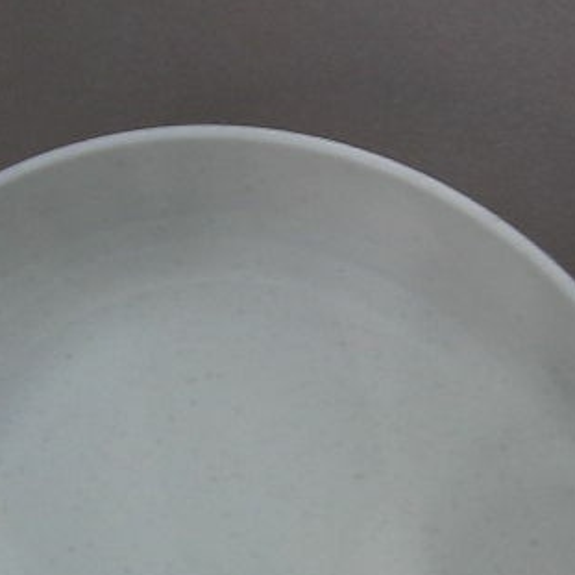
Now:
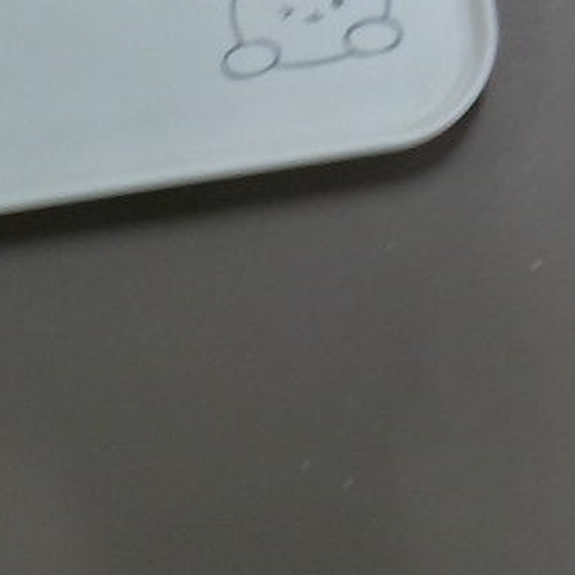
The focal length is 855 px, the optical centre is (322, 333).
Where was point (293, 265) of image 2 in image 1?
out of view
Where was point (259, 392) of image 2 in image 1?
out of view
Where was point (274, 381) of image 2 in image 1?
out of view
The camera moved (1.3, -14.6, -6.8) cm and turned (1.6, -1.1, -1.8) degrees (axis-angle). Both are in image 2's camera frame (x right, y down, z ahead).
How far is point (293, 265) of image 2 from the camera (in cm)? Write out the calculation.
Same point in image 1: out of view, so can't triangulate
Depth ≈ 28.2 cm
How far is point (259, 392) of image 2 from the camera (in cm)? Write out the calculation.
Same point in image 1: out of view, so can't triangulate
Depth ≈ 27.8 cm
